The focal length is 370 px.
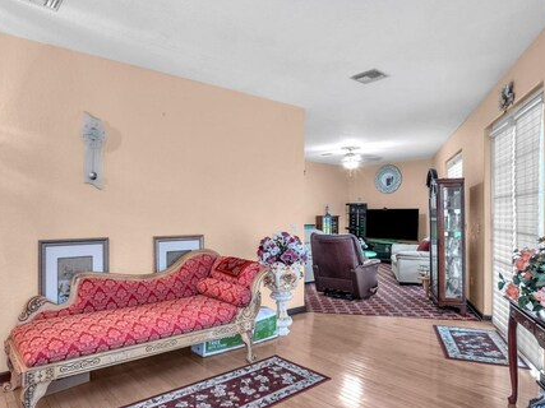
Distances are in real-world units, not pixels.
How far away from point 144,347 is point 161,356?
85 centimetres

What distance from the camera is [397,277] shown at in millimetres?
7409

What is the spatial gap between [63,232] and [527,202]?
4.25m

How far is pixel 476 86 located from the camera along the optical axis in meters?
4.52

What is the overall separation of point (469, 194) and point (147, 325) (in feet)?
16.2

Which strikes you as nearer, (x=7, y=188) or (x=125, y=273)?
(x=7, y=188)

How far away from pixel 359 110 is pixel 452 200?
182 centimetres

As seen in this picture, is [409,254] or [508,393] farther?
[409,254]

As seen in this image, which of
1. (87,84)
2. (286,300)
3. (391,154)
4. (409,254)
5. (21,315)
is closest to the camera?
(21,315)

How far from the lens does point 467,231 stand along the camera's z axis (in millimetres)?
5649

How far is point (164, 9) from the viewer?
8.79 ft

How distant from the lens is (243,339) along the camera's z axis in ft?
11.1

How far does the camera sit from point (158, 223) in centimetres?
364

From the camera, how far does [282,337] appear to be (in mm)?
4010

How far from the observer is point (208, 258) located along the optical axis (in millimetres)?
3873

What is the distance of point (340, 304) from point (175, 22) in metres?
4.42

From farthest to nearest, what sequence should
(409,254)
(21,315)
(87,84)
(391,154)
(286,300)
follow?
(391,154) > (409,254) > (286,300) > (87,84) > (21,315)

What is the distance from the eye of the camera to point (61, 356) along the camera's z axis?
2.24m

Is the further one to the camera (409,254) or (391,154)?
(391,154)

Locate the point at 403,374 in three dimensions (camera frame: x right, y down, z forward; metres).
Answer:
(1.10, 1.46, 3.16)

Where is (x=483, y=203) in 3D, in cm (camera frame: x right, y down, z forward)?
(261, 2, 494)

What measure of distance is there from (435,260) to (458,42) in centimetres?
321

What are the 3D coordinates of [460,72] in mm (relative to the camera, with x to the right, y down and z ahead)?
(1890, -1334, 4106)
